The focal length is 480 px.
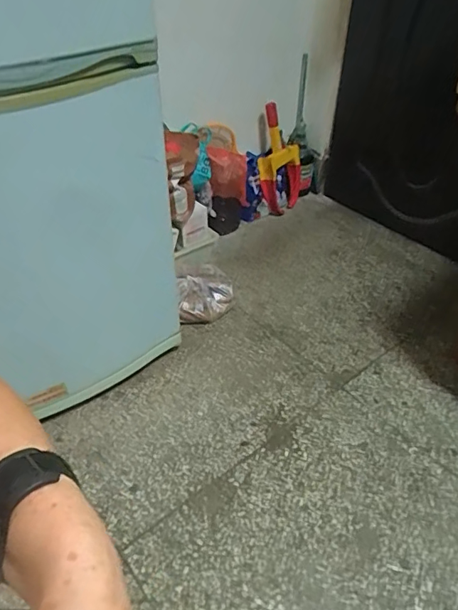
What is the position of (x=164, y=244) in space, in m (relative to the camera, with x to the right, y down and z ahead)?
(-0.165, -0.154, 1.217)

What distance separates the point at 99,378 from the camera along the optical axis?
131.5 centimetres

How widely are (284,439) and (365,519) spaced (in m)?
0.26

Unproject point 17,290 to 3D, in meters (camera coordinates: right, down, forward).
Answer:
(-0.562, -0.039, 1.264)

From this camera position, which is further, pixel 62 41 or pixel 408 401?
pixel 408 401

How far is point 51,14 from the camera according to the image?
0.86m

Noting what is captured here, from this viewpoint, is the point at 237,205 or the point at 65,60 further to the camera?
the point at 237,205

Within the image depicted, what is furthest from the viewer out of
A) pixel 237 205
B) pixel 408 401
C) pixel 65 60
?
pixel 237 205

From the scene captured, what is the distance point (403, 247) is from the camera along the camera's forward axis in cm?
172.2

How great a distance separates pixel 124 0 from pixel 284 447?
0.99 metres

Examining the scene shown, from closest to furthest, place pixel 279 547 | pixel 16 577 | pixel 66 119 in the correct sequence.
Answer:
pixel 16 577 < pixel 279 547 < pixel 66 119

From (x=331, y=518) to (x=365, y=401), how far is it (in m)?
0.34

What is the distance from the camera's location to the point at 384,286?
1.60 metres

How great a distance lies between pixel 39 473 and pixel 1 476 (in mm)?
22

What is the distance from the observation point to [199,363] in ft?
4.48

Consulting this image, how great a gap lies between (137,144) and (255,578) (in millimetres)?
929

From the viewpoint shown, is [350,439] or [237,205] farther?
[237,205]

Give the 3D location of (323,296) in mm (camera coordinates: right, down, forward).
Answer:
(316, -27, 1583)

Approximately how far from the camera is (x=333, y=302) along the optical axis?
156.2 centimetres

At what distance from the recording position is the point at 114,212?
1168mm

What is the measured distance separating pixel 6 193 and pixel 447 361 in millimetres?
1276

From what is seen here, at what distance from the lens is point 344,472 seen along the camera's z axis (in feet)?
3.67

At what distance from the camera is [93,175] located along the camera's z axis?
112.8 centimetres
